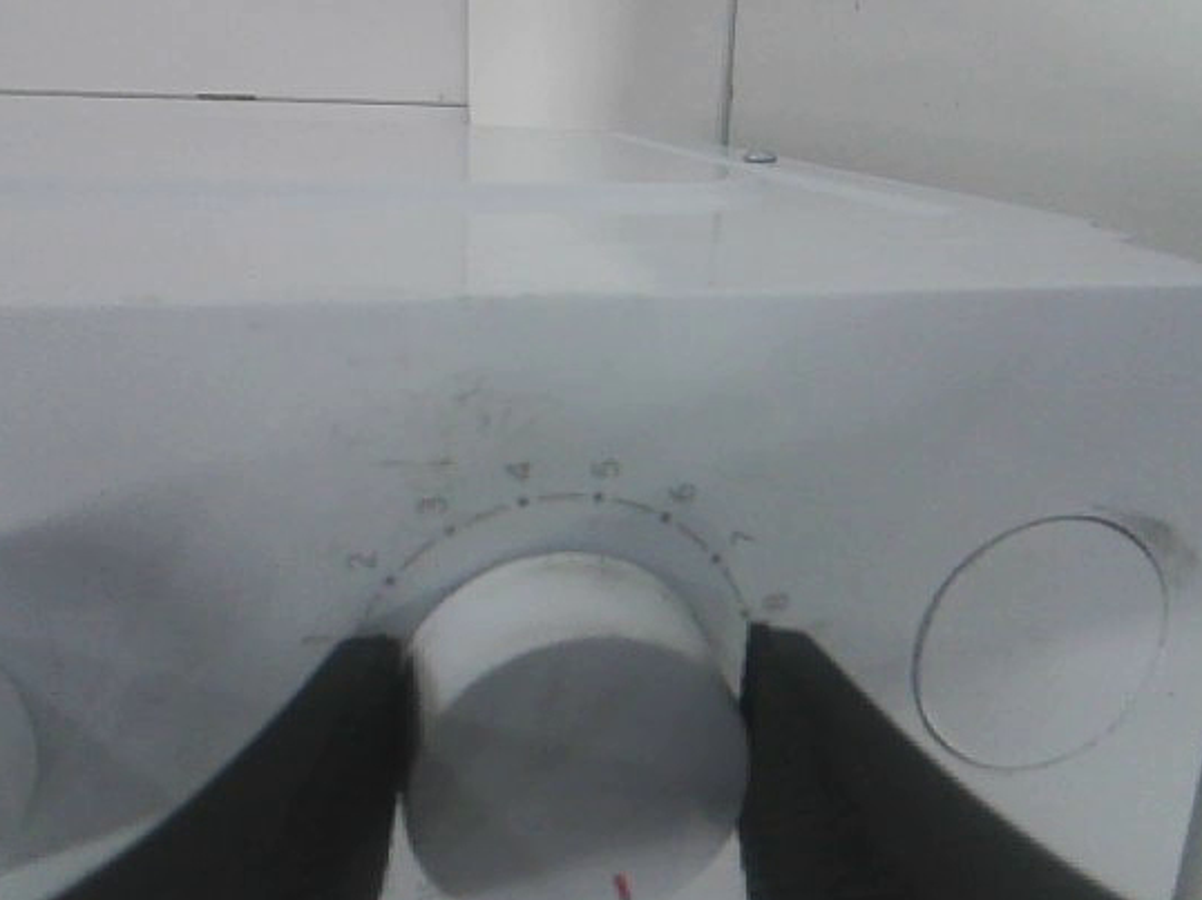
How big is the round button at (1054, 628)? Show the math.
True span ≈ 3.3 cm
Opposite edges: (942, 741), (1138, 545)
Apparent span = √((1138 − 942)² + (741 − 545)²) = 277 px
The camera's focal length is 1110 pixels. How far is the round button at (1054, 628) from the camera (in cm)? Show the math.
Distance from the camera = focal length × true span / apparent span = 1110 × 3.3 / 277 = 13.2 cm
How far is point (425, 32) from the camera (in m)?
0.774
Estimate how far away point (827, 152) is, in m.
0.287
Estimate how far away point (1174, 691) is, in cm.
14.3
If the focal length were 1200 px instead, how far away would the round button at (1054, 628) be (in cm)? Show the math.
Distance from the camera = focal length × true span / apparent span = 1200 × 3.3 / 277 = 14.3 cm
